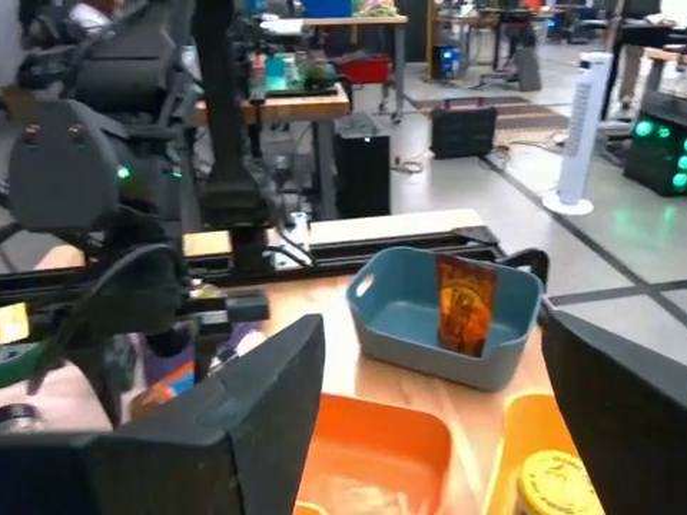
Operator: Depth comparison between the spot at (584, 278) and the spot at (309, 478): which is farther? Format: JSON
Robot: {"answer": "spot at (584, 278)"}
Operator: For my depth test, please say which of the spot at (435, 176) and the spot at (543, 245) is the farther object. Format: JSON
Robot: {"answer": "spot at (435, 176)"}
Operator: Is the spot at (405, 221) less than 2 m out from the lens? Format: JSON
Robot: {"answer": true}
Operator: For my depth test, please say which of the spot at (12, 192) and the spot at (616, 49) is the farther object. Format: JSON
Robot: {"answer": "spot at (616, 49)"}
